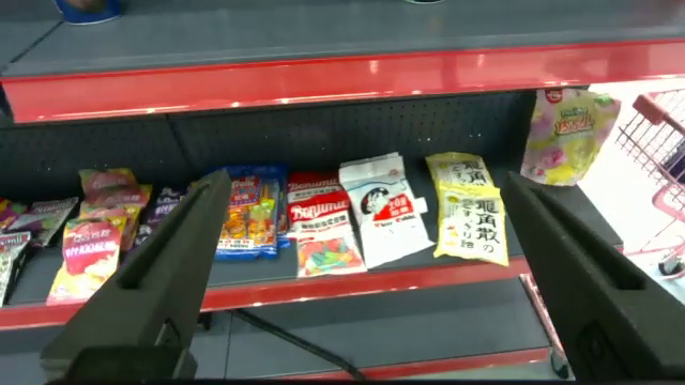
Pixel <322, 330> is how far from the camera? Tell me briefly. 97.0 centimeters.
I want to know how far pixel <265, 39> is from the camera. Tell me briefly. Somewhere near 36.3 centimeters.
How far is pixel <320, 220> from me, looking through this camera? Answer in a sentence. The depth is 67.0 centimeters.
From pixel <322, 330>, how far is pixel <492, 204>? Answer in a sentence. That's roughly 56.5 centimeters.
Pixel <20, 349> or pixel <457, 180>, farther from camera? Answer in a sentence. Pixel <20, 349> is farther.
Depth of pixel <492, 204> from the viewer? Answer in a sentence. It's 71.7 centimeters away.
